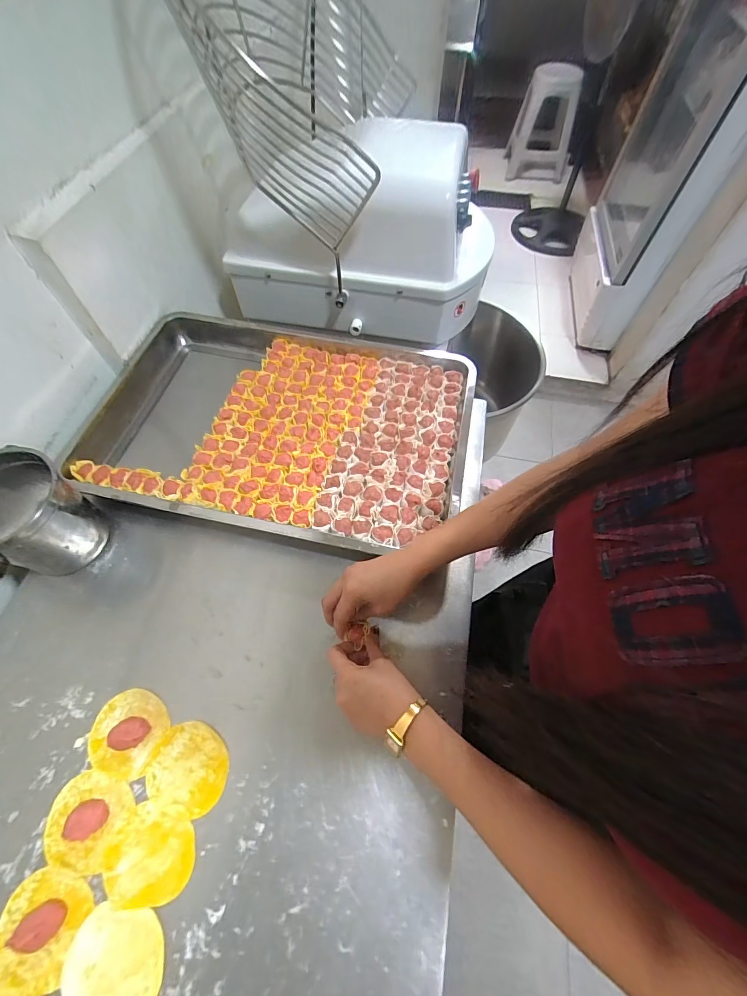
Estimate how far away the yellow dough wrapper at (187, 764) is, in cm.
41.8
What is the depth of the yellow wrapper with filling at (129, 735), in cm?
42.7
